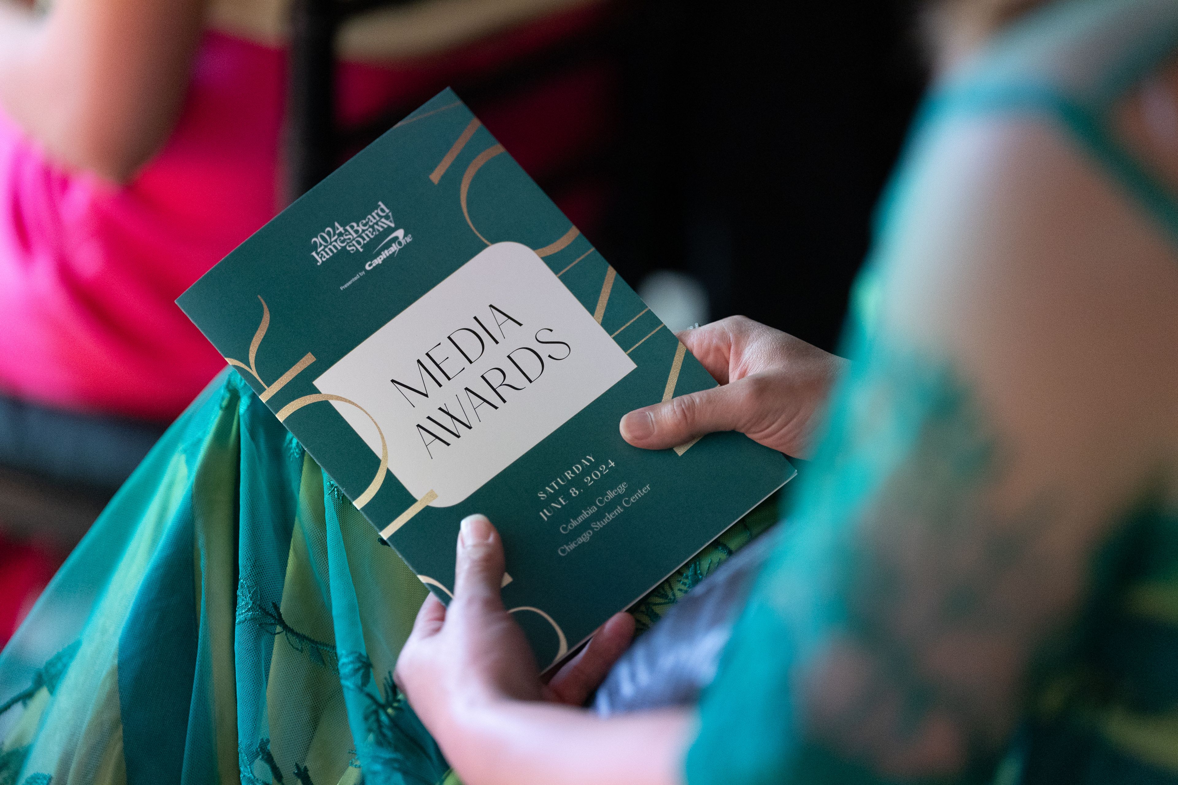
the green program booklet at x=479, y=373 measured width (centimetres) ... 13.5
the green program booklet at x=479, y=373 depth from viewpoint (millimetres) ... 488
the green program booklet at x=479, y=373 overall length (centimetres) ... 20.5
